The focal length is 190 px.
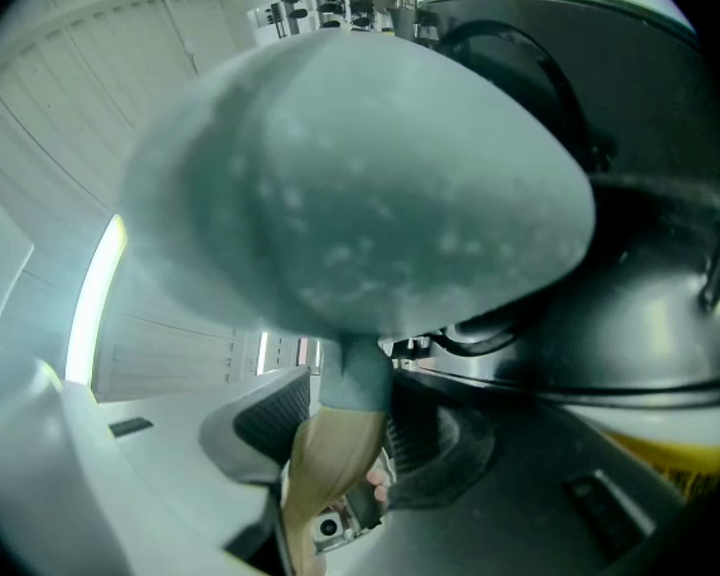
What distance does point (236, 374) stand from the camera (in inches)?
92.52

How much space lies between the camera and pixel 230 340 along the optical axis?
2406mm

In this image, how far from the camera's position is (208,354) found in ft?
6.415

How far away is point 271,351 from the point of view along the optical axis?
3.692 m

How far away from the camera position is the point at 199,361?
1797 millimetres

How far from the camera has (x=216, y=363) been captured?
6.830ft

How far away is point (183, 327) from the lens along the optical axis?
158.5 cm

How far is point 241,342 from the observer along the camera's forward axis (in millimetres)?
2511
